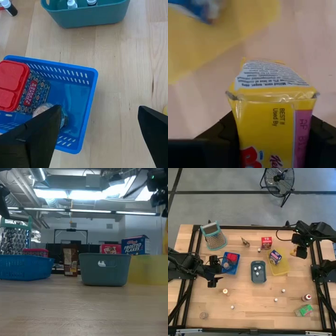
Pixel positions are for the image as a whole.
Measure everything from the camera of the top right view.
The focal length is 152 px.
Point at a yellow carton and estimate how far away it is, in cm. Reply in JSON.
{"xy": [267, 116], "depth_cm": 6.5}
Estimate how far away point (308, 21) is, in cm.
24.9
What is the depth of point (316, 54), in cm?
26.0
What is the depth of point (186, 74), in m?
0.263
